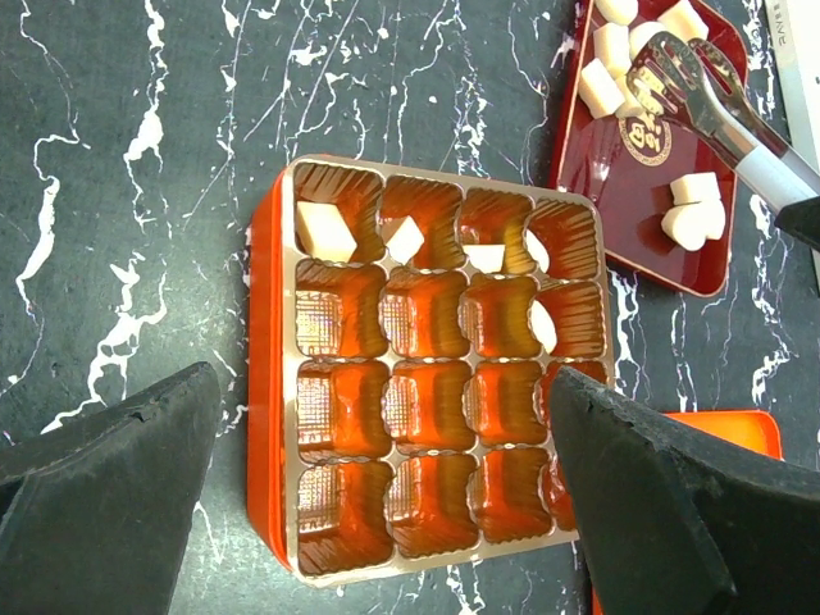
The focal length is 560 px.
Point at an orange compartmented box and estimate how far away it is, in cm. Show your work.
Pixel: (443, 438)
Edge pixels: (428, 568), (432, 172)
Apparent size = sqrt((432 - 428)**2 + (568 - 172)**2) = 396 px
Actual size ~ 17.9 cm
Depth = focal length * actual size / apparent size = 560 * 17.9 / 396 = 25.3 cm
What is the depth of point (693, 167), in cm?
43.7
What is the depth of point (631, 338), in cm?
39.2
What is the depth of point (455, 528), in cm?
26.1
